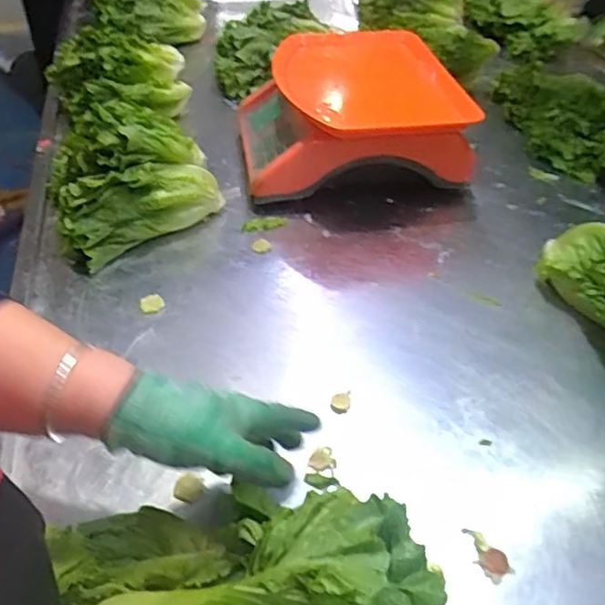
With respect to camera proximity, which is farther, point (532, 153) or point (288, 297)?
point (532, 153)

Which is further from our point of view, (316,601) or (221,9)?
(221,9)

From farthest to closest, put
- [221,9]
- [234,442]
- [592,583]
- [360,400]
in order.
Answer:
1. [221,9]
2. [360,400]
3. [592,583]
4. [234,442]

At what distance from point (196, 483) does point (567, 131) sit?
741mm

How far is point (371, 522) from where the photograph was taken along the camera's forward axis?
0.374 m

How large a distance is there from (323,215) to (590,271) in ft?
1.074

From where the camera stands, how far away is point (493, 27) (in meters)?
1.214

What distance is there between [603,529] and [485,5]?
1.175 m

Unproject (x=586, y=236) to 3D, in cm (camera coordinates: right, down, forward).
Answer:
(30.8, -7.2, 65.2)

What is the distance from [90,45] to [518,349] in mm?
750

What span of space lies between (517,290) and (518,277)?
0.022m

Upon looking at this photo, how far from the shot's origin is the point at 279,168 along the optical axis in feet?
2.527

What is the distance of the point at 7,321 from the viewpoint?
38.1 centimetres

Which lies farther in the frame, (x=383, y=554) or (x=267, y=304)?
(x=267, y=304)

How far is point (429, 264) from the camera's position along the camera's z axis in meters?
0.715

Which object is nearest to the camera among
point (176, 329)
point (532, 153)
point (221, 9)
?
point (176, 329)

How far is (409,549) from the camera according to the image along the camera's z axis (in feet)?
1.359

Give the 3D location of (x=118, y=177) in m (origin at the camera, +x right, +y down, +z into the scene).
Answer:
(-0.202, -0.137, 0.662)

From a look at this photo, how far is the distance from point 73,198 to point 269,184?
24.2 cm

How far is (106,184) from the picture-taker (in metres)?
0.664

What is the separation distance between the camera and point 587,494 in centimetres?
49.2

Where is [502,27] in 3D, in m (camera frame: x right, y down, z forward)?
(0.399, -0.549, 1.205)

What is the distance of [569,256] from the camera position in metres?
0.654
